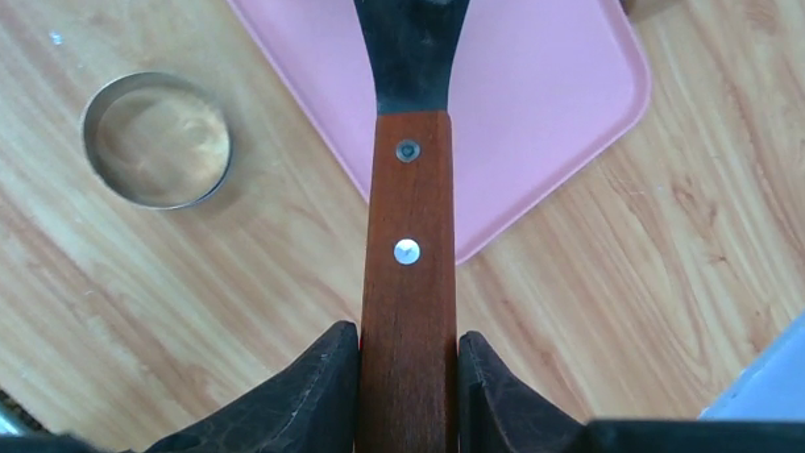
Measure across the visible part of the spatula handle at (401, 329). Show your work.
Actual size: about 2.3 cm
Edge pixels: (361, 329), (456, 329)
Size in pixels = 456 - 361 = 95 px
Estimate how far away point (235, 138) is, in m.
0.32
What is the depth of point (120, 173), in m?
0.30
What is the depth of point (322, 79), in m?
0.33
